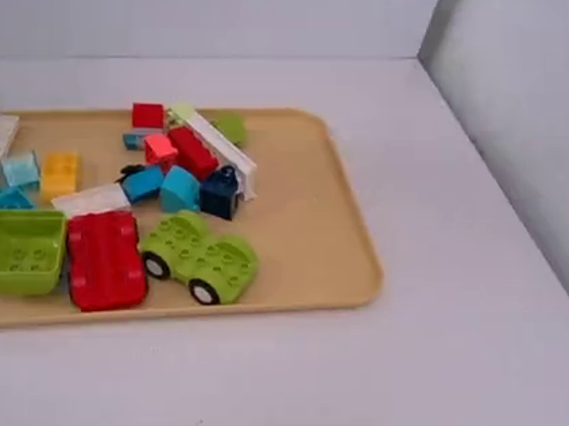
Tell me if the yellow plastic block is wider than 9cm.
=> nope
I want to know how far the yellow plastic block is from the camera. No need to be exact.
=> about 50cm
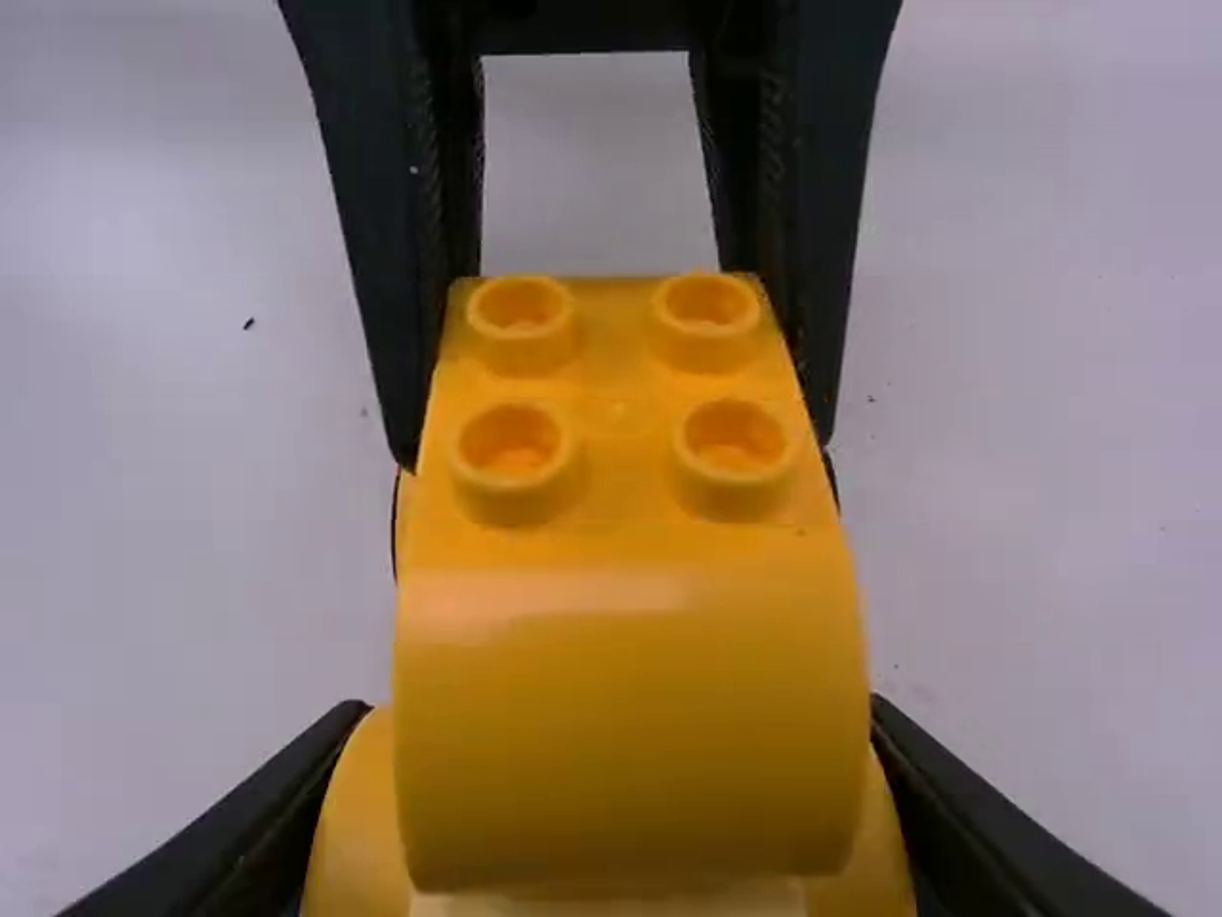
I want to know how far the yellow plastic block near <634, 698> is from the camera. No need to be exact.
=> about 5cm
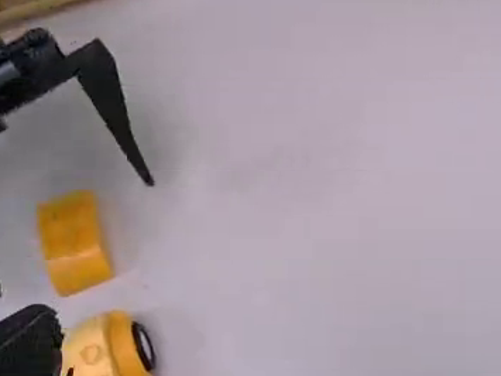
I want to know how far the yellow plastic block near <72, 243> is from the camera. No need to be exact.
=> about 32cm
